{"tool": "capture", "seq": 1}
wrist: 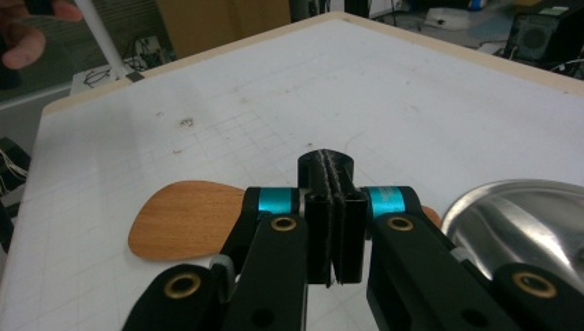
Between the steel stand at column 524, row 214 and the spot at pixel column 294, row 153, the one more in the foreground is the steel stand at column 524, row 214.
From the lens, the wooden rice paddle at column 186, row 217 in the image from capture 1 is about 0.226 m away.
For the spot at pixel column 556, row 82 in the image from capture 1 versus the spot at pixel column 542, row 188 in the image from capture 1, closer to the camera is the spot at pixel column 542, row 188 in the image from capture 1.
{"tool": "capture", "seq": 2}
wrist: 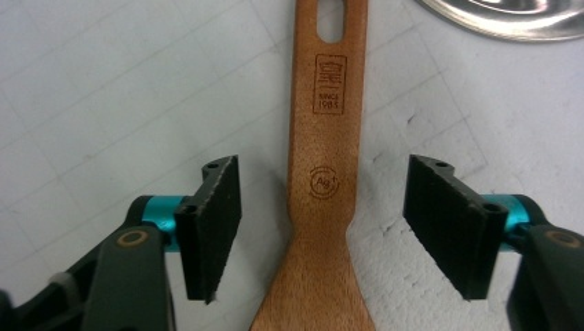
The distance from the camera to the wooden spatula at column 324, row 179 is 0.104 m.
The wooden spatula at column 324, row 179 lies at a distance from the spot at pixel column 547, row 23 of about 0.097 m.
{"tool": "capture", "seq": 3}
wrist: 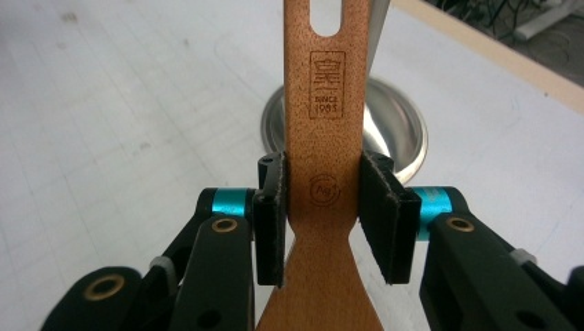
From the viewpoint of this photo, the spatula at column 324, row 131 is 0.084 m away.
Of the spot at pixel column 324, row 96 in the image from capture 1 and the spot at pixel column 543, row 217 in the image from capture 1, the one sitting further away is the spot at pixel column 324, row 96 in the image from capture 1.
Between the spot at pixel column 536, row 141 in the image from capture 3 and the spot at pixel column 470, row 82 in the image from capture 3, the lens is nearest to the spot at pixel column 536, row 141 in the image from capture 3.
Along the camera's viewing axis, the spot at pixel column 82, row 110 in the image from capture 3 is 0.277 m out.
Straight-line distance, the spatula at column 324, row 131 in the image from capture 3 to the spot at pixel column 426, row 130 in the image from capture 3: 0.214 m.
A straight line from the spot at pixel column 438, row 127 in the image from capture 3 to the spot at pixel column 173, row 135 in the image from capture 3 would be 0.237 m long.
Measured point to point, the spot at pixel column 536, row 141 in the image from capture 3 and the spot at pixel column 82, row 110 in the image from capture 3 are 0.416 m apart.
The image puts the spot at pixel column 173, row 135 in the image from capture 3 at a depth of 0.262 m.
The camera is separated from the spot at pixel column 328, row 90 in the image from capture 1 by 0.363 m.
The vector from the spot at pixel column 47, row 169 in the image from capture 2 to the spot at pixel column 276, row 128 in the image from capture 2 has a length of 0.087 m.
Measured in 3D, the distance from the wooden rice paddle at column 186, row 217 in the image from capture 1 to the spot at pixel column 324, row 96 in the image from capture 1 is 0.211 m.
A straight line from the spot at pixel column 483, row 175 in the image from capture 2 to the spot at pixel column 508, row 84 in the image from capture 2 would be 0.035 m long.
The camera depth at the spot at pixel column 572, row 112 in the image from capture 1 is 0.272 m.
